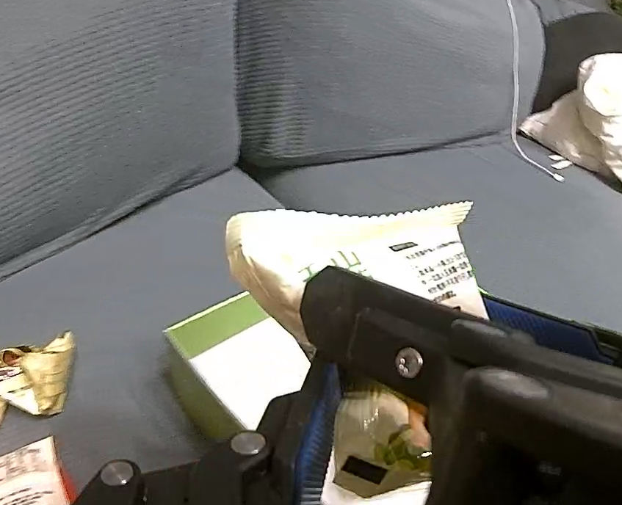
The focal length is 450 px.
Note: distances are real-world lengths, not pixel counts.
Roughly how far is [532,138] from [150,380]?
2.899ft

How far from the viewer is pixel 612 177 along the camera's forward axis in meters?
0.739

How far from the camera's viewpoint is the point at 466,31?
63.1cm

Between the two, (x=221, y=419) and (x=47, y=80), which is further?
(x=47, y=80)

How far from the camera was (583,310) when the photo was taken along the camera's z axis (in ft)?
1.374

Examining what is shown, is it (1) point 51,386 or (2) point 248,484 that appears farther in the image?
(1) point 51,386

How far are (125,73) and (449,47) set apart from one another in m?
0.475

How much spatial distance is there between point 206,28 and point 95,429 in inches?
16.02

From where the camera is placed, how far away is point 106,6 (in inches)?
14.13

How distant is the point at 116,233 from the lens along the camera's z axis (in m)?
0.462

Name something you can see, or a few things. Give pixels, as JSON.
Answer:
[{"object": "thin white cable", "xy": [513, 23]}]

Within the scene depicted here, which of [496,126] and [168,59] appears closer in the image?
[168,59]

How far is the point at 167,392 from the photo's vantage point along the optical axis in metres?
0.310

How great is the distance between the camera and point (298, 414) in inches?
3.52

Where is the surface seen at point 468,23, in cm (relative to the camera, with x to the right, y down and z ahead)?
(23.8, -37.5, 62.9)

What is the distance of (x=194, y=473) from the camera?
0.077 metres

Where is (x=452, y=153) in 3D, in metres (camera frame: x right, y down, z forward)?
(0.235, -0.168, 0.720)

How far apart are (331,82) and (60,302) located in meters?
0.403
